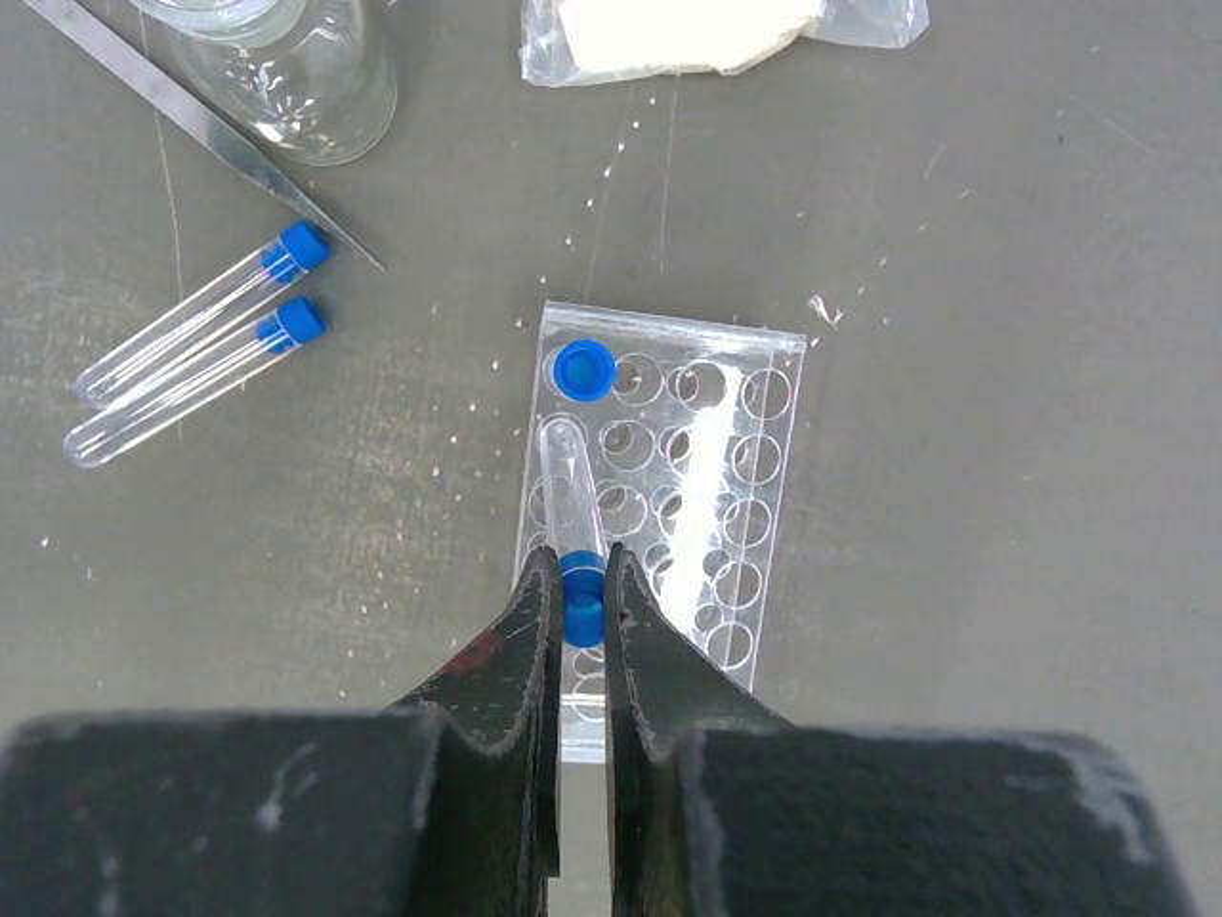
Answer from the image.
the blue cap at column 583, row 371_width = 14 millimetres
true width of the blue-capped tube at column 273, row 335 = 14 millimetres
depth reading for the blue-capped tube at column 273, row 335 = 222 millimetres
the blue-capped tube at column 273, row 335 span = 91 millimetres
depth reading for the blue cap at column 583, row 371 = 174 millimetres
